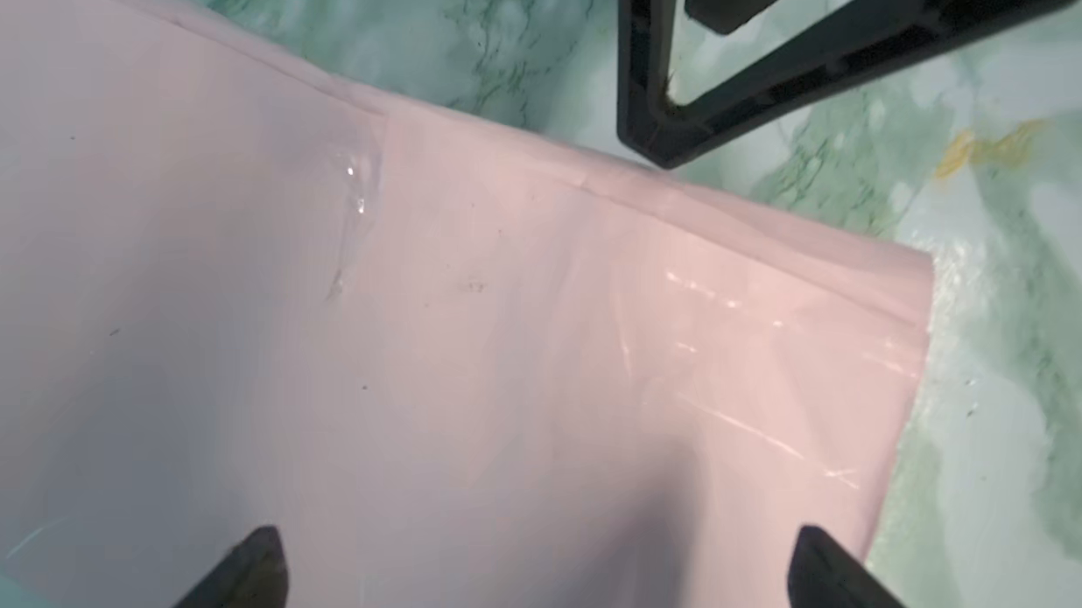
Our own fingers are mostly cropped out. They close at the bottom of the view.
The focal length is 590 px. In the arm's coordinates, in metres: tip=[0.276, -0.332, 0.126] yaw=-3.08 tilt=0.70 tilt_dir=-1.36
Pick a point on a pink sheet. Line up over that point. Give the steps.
Pink sheet: pixel (201, 292)
Spot straight below the gripper: (547, 509)
Gap right in the image: about -0.083 m
Gap up in the image: about 0.045 m
Image right, in the arm's axes = (cos(yaw), sin(yaw)) = (cos(-3.08), sin(-3.08)) = (-0.998, -0.062)
Image up, in the arm's axes = (-sin(yaw), cos(yaw)) = (0.062, -0.998)
Move = gap right * image right + gap up * image up = -0.083 * (-0.998, -0.062) + 0.045 * (0.062, -0.998) = (0.086, -0.040) m
Target = tip + move = (0.276, -0.332) + (0.086, -0.040) = (0.362, -0.372) m
Length of the move = sqrt(0.086^2 + (-0.040)^2) = 0.095 m
Lined up already (within 0.02 m)? 0.095 >= 0.02, so no
